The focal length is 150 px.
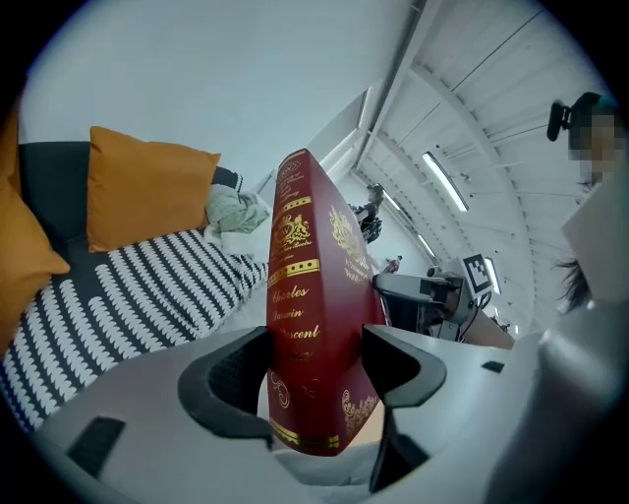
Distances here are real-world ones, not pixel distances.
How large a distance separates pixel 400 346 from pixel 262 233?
0.814 m

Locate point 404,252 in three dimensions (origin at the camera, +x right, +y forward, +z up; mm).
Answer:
(2735, 4161, 6)

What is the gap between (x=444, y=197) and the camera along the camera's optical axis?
2379 mm

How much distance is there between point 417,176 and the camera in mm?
2492

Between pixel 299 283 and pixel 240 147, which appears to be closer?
pixel 299 283

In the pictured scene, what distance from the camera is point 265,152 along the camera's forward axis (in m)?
1.027

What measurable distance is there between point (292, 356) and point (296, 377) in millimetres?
14

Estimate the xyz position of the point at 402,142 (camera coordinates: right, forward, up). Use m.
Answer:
(1.667, 2.212, 2.117)

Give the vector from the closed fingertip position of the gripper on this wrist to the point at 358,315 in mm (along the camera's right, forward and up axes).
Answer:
(29, 9, 0)

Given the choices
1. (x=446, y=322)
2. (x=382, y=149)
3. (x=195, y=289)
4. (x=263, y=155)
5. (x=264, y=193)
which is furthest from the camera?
(x=382, y=149)

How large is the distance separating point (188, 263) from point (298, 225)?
0.624m

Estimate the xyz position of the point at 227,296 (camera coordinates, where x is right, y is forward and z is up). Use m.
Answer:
(-0.360, 0.545, -0.181)

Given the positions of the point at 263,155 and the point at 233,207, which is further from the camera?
the point at 263,155

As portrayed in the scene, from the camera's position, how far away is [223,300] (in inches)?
20.51

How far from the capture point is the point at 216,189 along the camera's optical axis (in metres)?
0.685

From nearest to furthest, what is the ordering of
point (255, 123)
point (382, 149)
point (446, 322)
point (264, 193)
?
point (446, 322)
point (255, 123)
point (264, 193)
point (382, 149)

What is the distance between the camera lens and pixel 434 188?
2470mm

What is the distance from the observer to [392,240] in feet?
13.587

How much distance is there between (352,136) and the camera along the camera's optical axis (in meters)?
2.564

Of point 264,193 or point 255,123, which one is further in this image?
point 264,193

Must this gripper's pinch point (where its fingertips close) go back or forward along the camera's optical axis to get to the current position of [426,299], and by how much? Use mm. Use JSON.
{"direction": "forward", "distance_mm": 56}

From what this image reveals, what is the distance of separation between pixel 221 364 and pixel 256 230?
0.782 metres

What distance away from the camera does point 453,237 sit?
276.4 centimetres

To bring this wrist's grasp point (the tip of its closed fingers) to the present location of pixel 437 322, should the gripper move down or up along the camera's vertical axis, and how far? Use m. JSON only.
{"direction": "down", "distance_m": 0.049}

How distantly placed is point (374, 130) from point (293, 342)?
132.95 inches

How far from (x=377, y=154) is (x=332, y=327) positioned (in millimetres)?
4238

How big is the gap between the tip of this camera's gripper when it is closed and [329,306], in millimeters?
22
